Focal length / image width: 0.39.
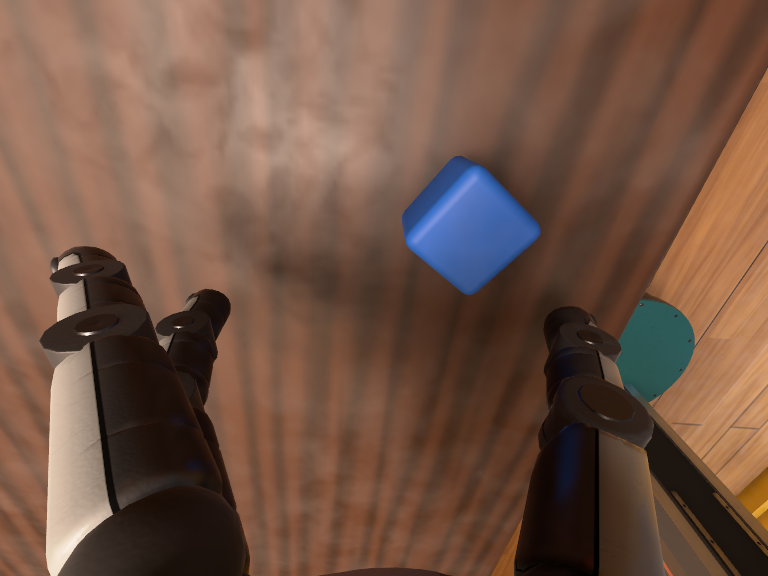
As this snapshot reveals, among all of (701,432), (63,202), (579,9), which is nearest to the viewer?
(579,9)

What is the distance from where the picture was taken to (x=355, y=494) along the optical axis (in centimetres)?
26.8

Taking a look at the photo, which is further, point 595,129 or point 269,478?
point 269,478

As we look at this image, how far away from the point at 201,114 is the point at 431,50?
9.9cm

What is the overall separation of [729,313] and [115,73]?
5.381 feet

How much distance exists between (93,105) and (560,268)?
0.230 metres

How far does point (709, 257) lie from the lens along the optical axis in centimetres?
100.3

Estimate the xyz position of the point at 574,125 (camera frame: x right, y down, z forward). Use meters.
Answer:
(0.083, -0.070, 0.137)

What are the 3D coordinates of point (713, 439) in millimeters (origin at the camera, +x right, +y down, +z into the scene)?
(1467, 674, 1411)

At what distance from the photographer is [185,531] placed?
35 millimetres

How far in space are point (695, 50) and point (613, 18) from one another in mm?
37

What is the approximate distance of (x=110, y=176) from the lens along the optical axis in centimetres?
14.8

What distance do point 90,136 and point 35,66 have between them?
0.028 meters

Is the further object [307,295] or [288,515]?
[288,515]

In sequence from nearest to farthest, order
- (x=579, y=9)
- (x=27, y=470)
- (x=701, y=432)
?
(x=579, y=9)
(x=27, y=470)
(x=701, y=432)

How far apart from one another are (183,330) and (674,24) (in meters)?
0.211

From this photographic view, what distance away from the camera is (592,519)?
0.188ft

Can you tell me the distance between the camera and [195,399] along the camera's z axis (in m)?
0.082

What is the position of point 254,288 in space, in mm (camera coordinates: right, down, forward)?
(-72, 0, 175)

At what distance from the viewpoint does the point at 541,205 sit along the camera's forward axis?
0.153 meters

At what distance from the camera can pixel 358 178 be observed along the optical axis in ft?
0.485

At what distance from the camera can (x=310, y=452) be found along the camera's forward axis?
0.793 ft

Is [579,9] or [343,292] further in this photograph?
[343,292]
